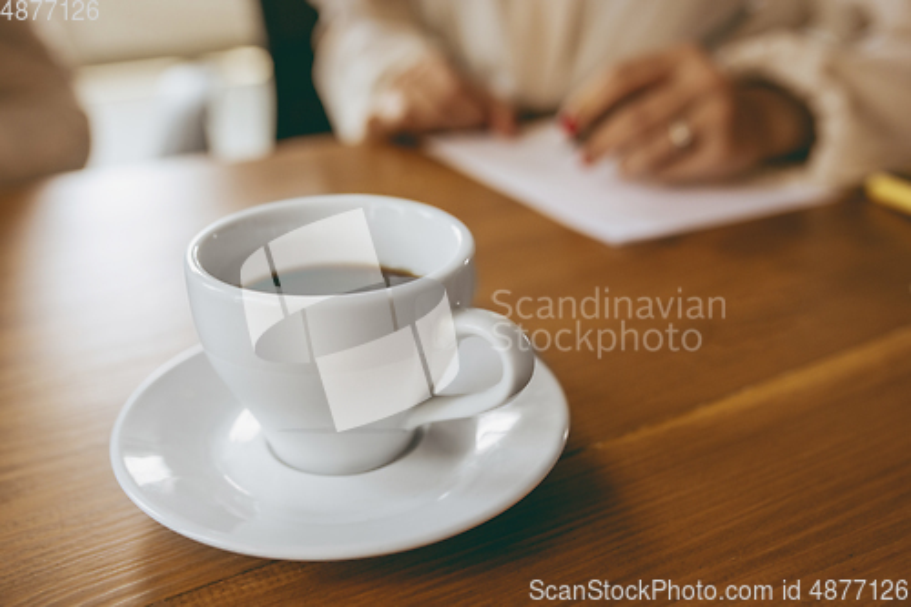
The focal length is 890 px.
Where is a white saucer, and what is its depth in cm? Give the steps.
Location: (312, 511)
Edges: (115, 471), (549, 471)
Size in pixels = 549 − 115 = 434 px
Physical size ≈ 13.5 cm
Depth = focal length × physical size / size in pixels = 890 × 13.5 / 434 = 27.7 cm
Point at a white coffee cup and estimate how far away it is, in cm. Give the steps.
Location: (301, 381)
Edges: (192, 312), (527, 345)
Size in pixels = √((527 − 192)² + (345 − 312)²) = 337 px
Physical size ≈ 10.7 cm
Depth = focal length × physical size / size in pixels = 890 × 10.7 / 337 = 28.3 cm
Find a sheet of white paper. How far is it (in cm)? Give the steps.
Location: (605, 188)
Edges: (427, 148), (828, 199)
Size in pixels = √((828 − 427)² + (199 − 148)²) = 404 px
Physical size ≈ 25.7 cm
Depth = focal length × physical size / size in pixels = 890 × 25.7 / 404 = 56.6 cm
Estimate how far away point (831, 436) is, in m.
0.311
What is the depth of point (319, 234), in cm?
31.3
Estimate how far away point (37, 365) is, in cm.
37.0
